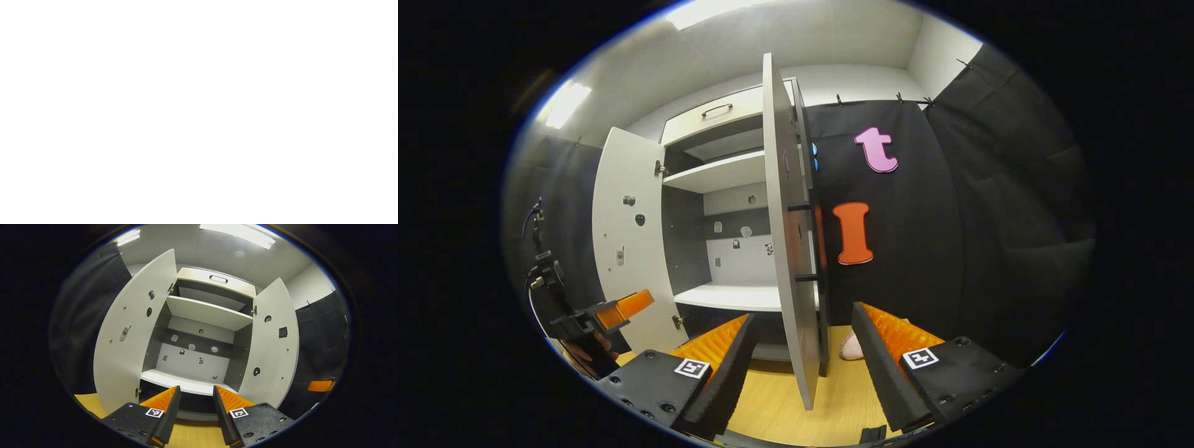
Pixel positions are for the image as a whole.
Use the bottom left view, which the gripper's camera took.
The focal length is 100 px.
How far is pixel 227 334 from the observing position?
2.339 ft

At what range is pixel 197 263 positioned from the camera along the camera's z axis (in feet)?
4.367

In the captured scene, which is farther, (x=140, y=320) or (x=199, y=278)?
(x=199, y=278)

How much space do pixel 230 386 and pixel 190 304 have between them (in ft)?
1.877

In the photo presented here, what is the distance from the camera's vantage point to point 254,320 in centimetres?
41.6

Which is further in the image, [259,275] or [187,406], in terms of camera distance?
[259,275]

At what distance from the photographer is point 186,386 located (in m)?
0.426

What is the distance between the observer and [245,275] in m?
1.151

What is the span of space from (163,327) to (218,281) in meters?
0.454

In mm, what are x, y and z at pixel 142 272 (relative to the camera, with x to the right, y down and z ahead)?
(-151, -202, 188)

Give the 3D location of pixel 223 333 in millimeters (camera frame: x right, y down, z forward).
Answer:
(196, -27, 714)

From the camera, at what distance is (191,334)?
715 mm

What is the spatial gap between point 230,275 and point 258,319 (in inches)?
14.68

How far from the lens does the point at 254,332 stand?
15.71 inches

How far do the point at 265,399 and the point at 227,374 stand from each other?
45.4cm

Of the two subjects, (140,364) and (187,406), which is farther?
(187,406)

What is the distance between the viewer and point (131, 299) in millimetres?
205
